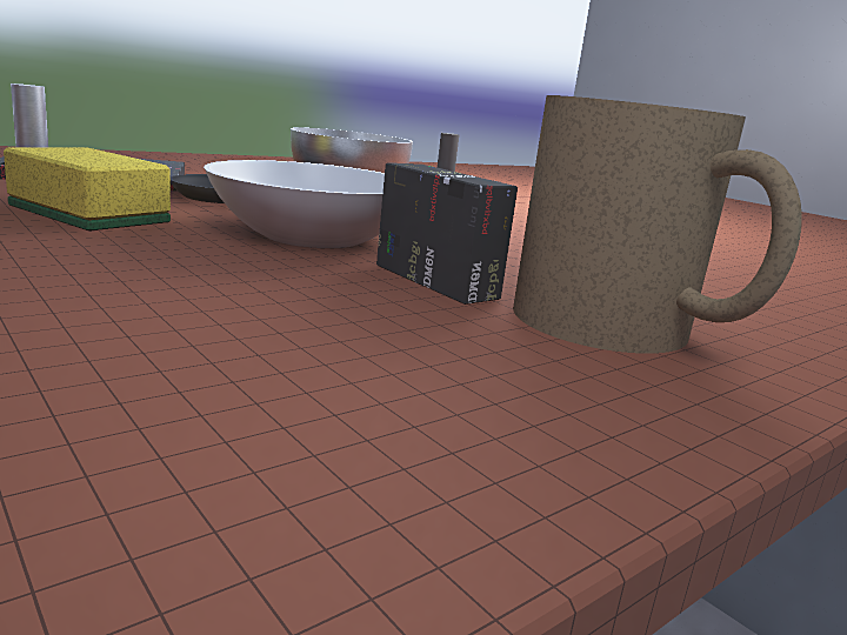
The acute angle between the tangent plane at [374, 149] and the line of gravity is 3 deg.
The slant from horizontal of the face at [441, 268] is 90 deg.
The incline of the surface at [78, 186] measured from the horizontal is 90 deg.
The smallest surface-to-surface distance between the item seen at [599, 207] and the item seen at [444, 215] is 8 millimeters.
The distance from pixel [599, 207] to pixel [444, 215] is 86 millimeters.
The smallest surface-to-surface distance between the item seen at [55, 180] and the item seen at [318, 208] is 24 millimeters.
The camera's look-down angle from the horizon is 18 deg.
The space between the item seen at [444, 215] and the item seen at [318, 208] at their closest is 7 millimeters.
